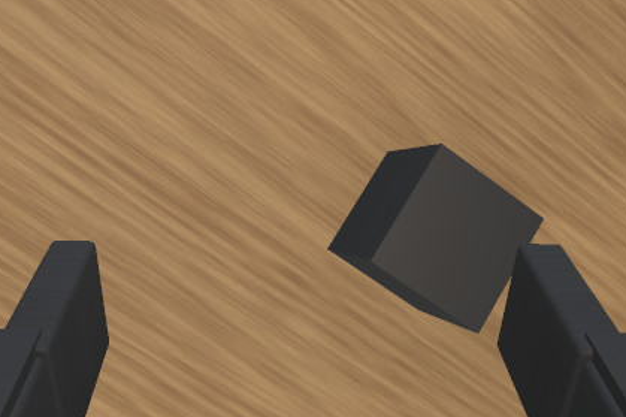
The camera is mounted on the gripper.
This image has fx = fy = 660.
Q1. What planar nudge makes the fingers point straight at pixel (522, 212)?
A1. Right by 4.6cm, up by 0.0cm

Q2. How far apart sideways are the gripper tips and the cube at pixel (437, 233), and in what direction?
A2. Right by 2.7cm

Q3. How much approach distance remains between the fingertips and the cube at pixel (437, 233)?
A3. 2.2cm

